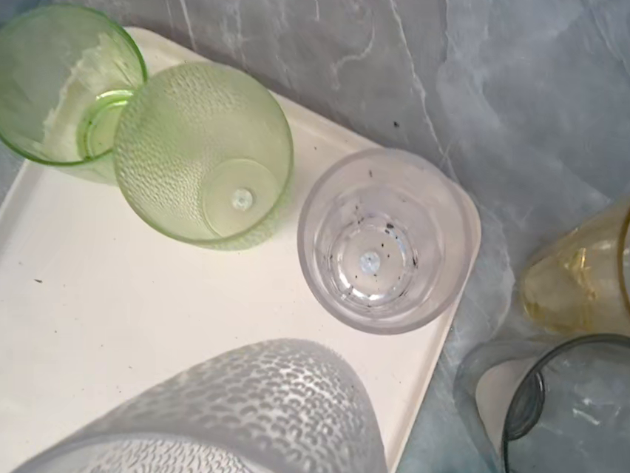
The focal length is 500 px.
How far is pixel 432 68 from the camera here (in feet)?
1.14

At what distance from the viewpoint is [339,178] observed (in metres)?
0.25

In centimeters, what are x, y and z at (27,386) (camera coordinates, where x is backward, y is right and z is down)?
(-32.0, -16.5, 8.5)

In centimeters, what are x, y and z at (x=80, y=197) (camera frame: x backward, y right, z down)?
(-33.7, -13.9, -2.0)

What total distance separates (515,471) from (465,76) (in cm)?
25.4

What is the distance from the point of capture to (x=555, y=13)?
1.151 feet

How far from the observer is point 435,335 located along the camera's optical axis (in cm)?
31.3

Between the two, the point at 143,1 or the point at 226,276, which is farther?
the point at 143,1

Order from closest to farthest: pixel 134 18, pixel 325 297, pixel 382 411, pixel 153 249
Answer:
pixel 325 297 < pixel 382 411 < pixel 153 249 < pixel 134 18

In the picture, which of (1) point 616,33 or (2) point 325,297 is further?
(1) point 616,33

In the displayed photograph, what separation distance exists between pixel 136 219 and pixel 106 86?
0.07 metres

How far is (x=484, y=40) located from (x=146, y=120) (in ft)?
0.77

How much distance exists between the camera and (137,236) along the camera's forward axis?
0.33m

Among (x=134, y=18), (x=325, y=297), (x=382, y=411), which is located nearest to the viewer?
(x=325, y=297)

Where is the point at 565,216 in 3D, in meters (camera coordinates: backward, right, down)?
(-0.327, 0.175, -0.013)

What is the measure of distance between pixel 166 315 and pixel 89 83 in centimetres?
13.4

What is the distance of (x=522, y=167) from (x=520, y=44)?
0.276ft

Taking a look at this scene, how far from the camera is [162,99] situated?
0.793 ft

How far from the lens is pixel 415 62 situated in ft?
1.14

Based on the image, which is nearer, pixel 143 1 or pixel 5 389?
pixel 5 389

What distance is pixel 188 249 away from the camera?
33.0cm

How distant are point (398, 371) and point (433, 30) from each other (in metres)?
0.22

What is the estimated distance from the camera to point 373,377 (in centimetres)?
31.2
